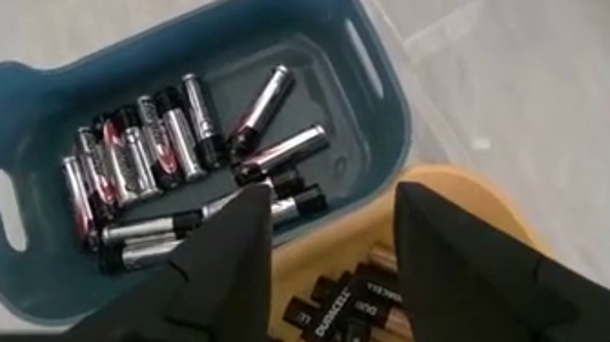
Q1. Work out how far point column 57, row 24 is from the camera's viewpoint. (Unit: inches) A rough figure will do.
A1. about 11 inches

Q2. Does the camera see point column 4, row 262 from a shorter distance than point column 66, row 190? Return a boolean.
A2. true

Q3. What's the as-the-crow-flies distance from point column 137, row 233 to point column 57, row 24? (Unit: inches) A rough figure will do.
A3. about 5 inches

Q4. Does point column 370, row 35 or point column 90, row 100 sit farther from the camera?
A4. point column 90, row 100

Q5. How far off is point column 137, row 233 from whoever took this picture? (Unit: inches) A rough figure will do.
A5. about 10 inches

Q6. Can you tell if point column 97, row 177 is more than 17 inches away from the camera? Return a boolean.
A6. false

